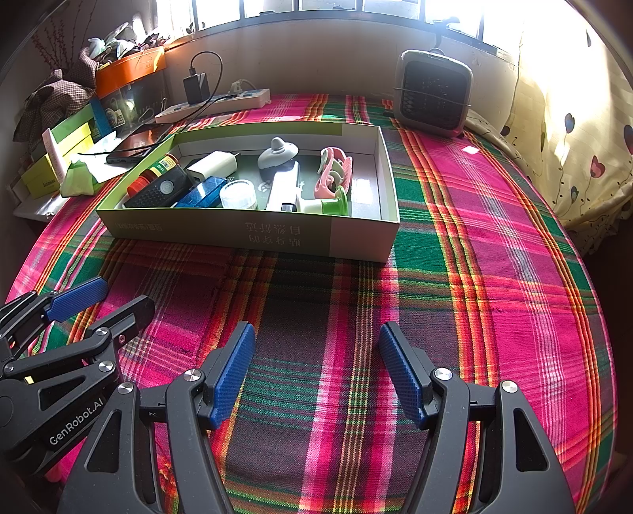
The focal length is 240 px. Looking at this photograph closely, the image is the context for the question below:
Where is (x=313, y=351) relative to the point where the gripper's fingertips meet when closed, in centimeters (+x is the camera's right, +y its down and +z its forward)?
(-0.2, 0.7, -1.2)

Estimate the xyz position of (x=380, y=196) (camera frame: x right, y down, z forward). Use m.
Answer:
(0.053, -0.056, 0.187)

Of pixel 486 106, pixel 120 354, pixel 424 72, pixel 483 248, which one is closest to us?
pixel 120 354

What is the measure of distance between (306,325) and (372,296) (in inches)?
1.61

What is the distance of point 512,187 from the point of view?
0.223m

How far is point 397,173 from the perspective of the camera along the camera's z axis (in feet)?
0.715

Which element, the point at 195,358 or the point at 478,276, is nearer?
the point at 195,358

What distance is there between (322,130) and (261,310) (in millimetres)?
186

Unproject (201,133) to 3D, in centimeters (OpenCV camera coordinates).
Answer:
(-13.1, -15.1, 22.9)

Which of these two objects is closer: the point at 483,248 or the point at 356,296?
the point at 356,296

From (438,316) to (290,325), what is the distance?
8.5 cm

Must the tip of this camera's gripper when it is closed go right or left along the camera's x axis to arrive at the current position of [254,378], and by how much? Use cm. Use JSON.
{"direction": "left", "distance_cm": 3.1}

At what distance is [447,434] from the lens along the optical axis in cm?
4.6

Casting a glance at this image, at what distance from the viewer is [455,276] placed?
143 millimetres

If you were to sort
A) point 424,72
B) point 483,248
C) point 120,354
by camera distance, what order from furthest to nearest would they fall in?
1. point 424,72
2. point 483,248
3. point 120,354

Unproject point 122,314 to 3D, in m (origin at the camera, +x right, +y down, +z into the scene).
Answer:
(-0.102, 0.026, 0.096)

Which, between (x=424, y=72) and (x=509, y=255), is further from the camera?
(x=424, y=72)

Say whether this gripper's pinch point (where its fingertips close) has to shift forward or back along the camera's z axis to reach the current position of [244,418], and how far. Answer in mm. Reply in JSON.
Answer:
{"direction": "back", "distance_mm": 34}

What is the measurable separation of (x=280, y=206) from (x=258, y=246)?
0.109 ft

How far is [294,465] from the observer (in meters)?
0.081

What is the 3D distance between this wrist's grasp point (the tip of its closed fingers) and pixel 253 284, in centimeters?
4.7

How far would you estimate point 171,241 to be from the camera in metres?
0.163

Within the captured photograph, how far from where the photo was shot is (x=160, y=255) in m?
0.157

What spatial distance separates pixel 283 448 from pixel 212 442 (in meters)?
0.035

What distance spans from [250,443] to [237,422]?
12mm

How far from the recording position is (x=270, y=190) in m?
0.183

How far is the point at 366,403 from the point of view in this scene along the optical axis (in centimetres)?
10.0
